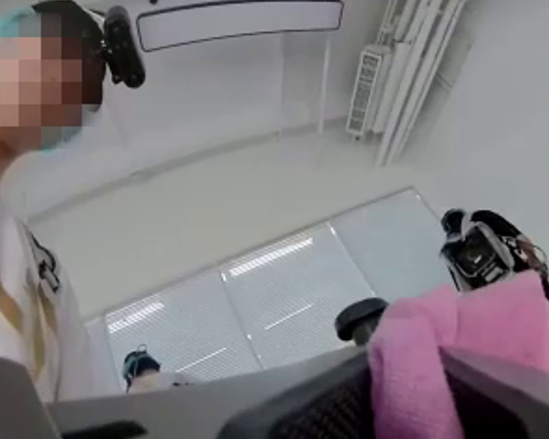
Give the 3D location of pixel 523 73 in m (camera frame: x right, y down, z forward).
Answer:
(1.758, -1.164, 1.382)

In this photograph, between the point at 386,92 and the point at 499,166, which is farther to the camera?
the point at 386,92

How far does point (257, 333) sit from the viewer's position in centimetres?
232.4

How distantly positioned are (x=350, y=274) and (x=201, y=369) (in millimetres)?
1462

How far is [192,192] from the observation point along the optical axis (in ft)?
10.097

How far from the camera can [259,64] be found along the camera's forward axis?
96.91 inches

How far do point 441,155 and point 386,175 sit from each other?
0.676 meters

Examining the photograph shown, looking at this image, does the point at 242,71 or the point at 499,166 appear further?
the point at 242,71

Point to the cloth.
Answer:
(432, 415)

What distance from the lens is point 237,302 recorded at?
248.1cm

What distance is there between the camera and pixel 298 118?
307.8 centimetres

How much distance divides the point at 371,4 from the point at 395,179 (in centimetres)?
182.4

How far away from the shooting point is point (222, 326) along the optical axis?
238.9 centimetres

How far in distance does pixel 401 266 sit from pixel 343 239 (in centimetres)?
61.7

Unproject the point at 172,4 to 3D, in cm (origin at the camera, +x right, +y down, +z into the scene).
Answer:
(-85.8, -146.5, 185.1)

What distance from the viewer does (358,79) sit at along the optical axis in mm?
2251

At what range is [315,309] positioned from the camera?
7.735ft

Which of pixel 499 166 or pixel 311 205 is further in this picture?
pixel 311 205
